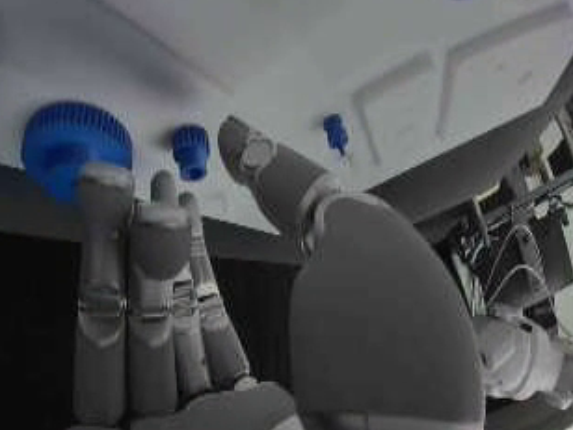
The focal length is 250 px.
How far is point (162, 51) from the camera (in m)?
0.089
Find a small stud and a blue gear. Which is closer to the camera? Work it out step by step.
Small stud: at (190, 147), depth ≈ 12.6 cm
Blue gear: at (77, 140), depth ≈ 9.9 cm
Comparison: 9.9 < 12.6
Answer: blue gear
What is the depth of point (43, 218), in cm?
17.5
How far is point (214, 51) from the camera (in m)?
0.085
